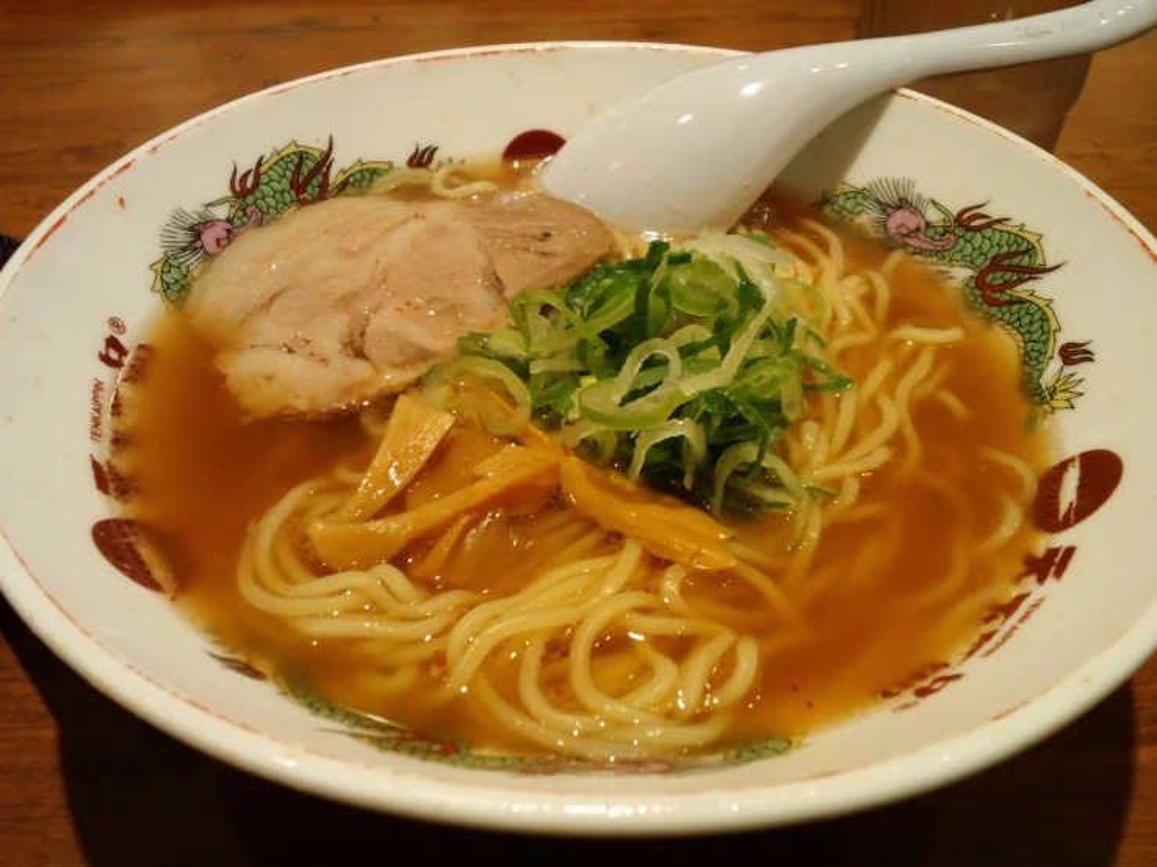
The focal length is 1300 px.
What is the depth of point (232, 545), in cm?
21.9
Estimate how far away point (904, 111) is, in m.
0.274
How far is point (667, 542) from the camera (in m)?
0.213
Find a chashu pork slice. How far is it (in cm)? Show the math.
Pixel: (376, 290)
Opposite edges: (213, 340), (601, 224)
Size in pixels = √((601 − 213)² + (340 − 224)²) = 405 px
Actual size ≈ 8.0 cm
Distance from the camera = focal length × actual size ÷ size in pixels = 1300 × 8.0 ÷ 405 = 25.7 cm
